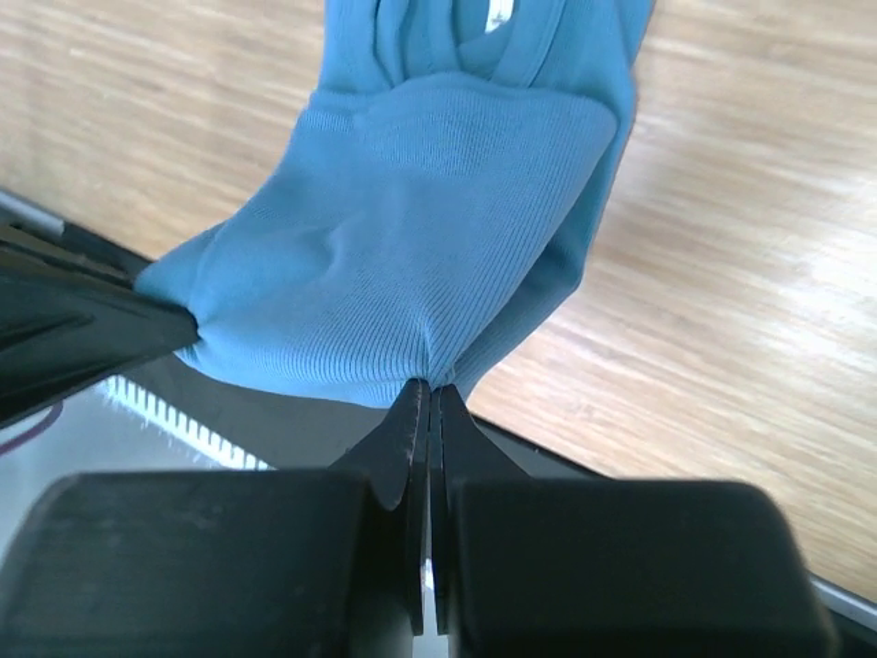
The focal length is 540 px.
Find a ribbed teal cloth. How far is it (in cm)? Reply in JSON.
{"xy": [418, 229], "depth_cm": 18.9}
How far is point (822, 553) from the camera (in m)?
0.249
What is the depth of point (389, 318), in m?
0.160
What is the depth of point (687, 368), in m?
0.252
